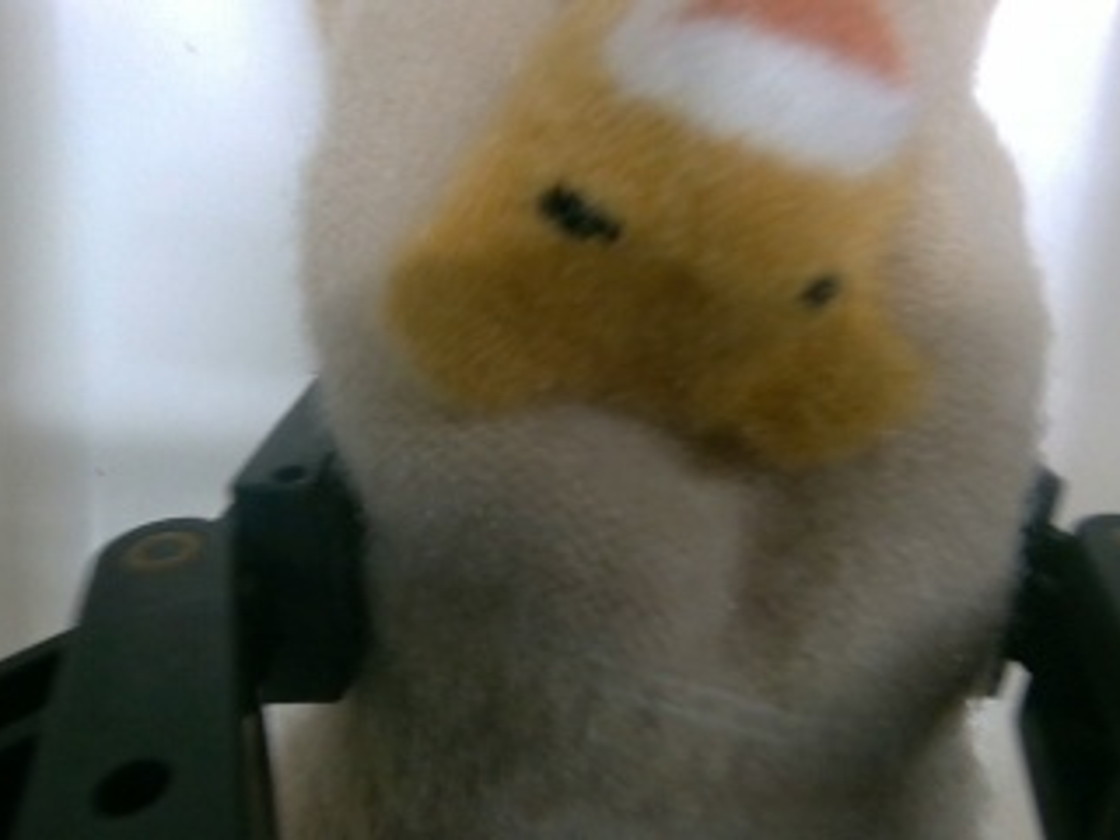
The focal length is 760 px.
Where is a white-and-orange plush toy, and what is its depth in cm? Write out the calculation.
Position in the image: (691, 435)
Edge pixels: (330, 420), (1034, 420)
Apparent size = 1034 - 330 = 704 px
True size ~ 6.8 cm
Distance from the camera = focal length * true size / apparent size = 760 * 6.8 / 704 = 7.3 cm
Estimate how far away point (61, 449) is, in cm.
12.0
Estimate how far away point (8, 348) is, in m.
0.117
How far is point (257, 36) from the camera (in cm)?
11.6
